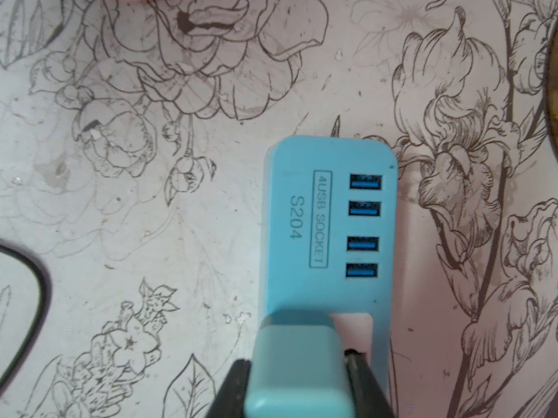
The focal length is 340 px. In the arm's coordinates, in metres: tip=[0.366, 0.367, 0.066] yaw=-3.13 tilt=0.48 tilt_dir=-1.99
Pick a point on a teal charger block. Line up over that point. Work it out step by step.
Teal charger block: pixel (297, 411)
Spot straight below the gripper: (299, 380)
Offset right in the picture ≈ -0.005 m
Offset up in the picture ≈ 0.007 m, ignoring height (the point only appears below the landing spot because of the viewpoint)
Picture right, in the arm's axes = (cos(yaw), sin(yaw)) = (cos(-3.13), sin(-3.13)) = (-1.000, -0.012)
Picture up, in the arm's axes = (-sin(yaw), cos(yaw)) = (0.012, -1.000)
Move = offset right × picture right + offset up × picture up = -0.005 × (-1.000, -0.012) + 0.007 × (0.012, -1.000) = (0.005, -0.007) m
New position = tip + move = (0.366, 0.367) + (0.005, -0.007) = (0.371, 0.360) m
Length of the move = √(0.005² + (-0.007)²) = 0.009 m
Lined up to begin with (within 0.02 m)? 0.009 < 0.02, so yes
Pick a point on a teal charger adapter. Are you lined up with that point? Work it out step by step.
Teal charger adapter: pixel (330, 179)
Spot straight below the gripper: (299, 380)
Offset right in the picture ≈ 0.016 m
Offset up in the picture ≈ 0.053 m
Picture right, in the arm's axes = (cos(yaw), sin(yaw)) = (cos(-3.13), sin(-3.13)) = (-1.000, -0.012)
Picture up, in the arm's axes = (-sin(yaw), cos(yaw)) = (0.012, -1.000)
Move = offset right × picture right + offset up × picture up = 0.016 × (-1.000, -0.012) + 0.053 × (0.012, -1.000) = (-0.015, -0.053) m
New position = tip + move = (0.366, 0.367) + (-0.015, -0.053) = (0.351, 0.314) m
Length of the move = √((-0.015)² + (-0.053)²) = 0.055 m
Lined up (within 0.02 m)? 0.055 ≥ 0.02, so no
